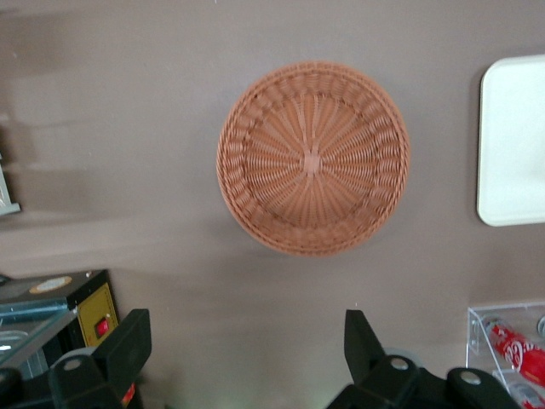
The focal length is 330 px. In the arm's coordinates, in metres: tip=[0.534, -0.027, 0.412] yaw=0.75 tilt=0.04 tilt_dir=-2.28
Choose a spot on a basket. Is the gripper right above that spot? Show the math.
Basket: at (312, 158)
Spot straight below the gripper: (275, 200)
Gap right in the image: about 0.063 m
Gap up in the image: about 0.067 m
Image right, in the arm's axes = (cos(yaw), sin(yaw)) = (cos(0.75), sin(0.75)) = (0.732, 0.682)
Image up, in the arm's axes = (-sin(yaw), cos(yaw)) = (-0.682, 0.732)
Move = gap right * image right + gap up * image up = 0.063 * (0.732, 0.682) + 0.067 * (-0.682, 0.732) = (0.000, 0.092) m
New position = tip + move = (0.534, -0.027) + (0.000, 0.092) = (0.534, 0.065) m
Distance to move = sqrt(0.000^2 + 0.092^2) = 0.092 m
Lined up (within 0.02 m)? 0.092 >= 0.02, so no
